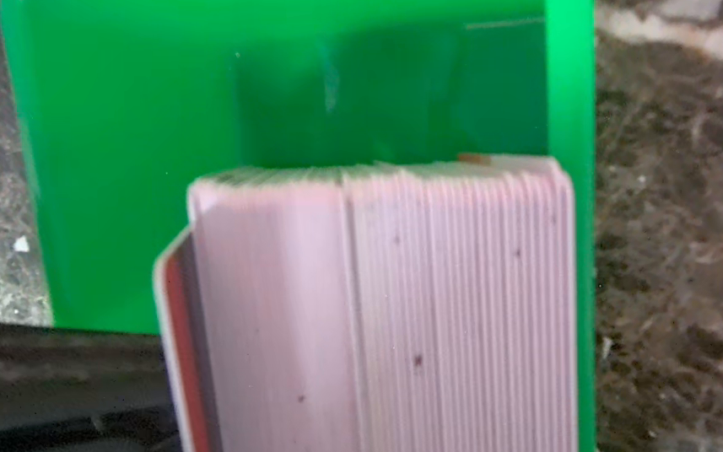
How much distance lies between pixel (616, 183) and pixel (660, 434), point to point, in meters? ~0.047 metres.
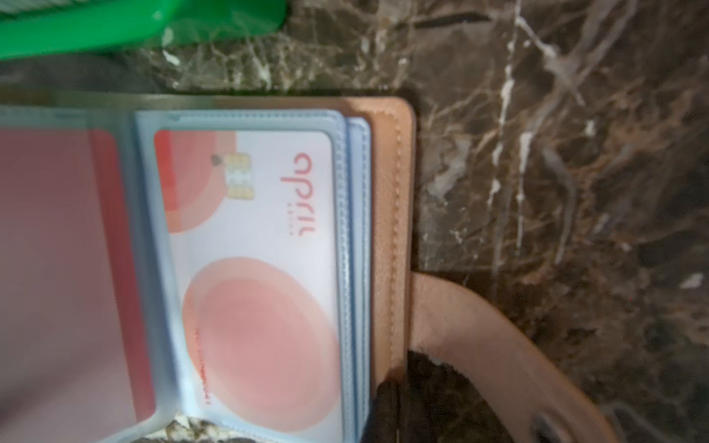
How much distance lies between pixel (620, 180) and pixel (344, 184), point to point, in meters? ~0.061 metres.
